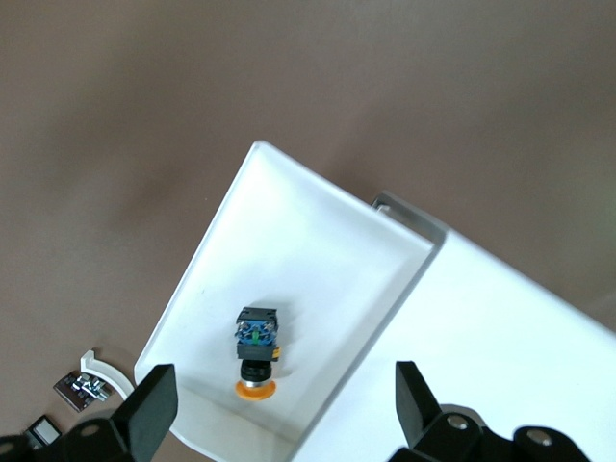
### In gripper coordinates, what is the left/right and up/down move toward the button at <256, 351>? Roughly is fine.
left 0.04 metres and down 0.07 metres

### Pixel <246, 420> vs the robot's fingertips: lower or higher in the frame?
lower

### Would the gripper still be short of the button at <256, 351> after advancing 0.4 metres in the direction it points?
no

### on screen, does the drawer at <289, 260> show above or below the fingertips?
above

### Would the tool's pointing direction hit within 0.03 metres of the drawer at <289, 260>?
yes

